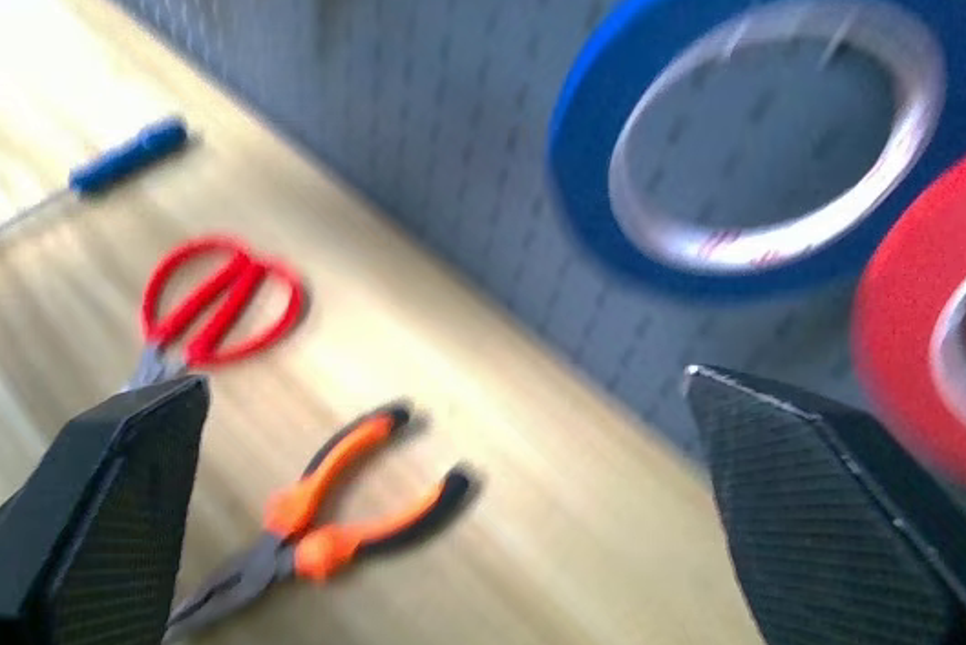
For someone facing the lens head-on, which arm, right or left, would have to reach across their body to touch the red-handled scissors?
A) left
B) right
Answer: A) left
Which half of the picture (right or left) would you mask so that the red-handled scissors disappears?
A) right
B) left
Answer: B) left
